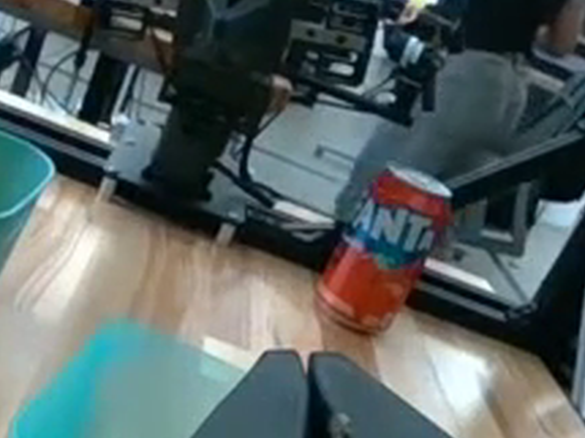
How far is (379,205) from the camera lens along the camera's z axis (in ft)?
2.17

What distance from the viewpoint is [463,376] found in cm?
69.6

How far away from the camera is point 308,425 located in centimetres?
8.5

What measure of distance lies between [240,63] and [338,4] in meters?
0.08

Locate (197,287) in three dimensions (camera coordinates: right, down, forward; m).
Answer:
(-0.071, 0.050, 0.641)

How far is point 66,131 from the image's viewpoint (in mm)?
802

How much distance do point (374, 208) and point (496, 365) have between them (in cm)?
18.8

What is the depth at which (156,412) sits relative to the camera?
1.325 feet

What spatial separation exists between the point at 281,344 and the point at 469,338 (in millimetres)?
244

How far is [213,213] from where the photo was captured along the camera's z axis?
75.3 cm

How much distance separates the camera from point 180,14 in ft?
1.90

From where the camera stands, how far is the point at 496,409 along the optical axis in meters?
0.66

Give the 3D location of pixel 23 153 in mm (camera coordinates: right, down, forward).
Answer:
(-159, -38, 509)

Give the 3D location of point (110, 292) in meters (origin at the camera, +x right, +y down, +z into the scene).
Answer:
(-0.120, 0.048, 0.570)

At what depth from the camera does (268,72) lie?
577mm
